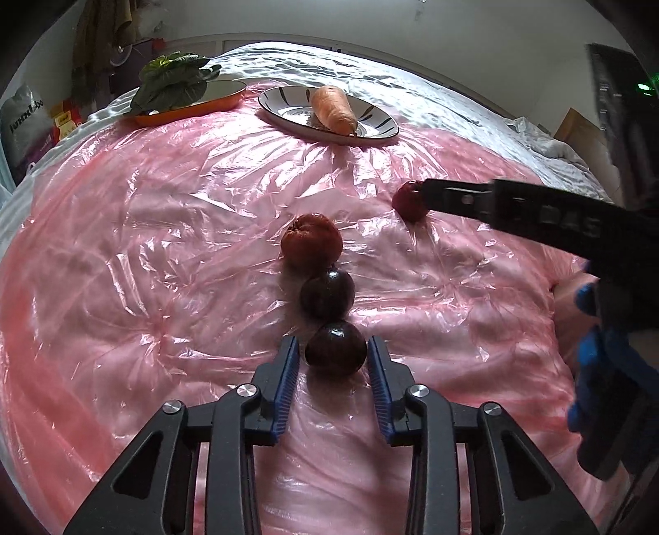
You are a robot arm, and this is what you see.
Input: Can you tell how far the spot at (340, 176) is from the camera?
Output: About 19.6 centimetres from the camera.
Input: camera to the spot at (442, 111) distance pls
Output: It's 49.2 centimetres away.
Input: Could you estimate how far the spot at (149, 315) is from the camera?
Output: 10.1 centimetres from the camera.
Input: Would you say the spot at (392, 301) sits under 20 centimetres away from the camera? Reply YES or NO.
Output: YES
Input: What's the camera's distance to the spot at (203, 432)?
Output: That's 6.2 centimetres.
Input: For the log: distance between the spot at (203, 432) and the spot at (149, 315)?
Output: About 7.0 centimetres apart.
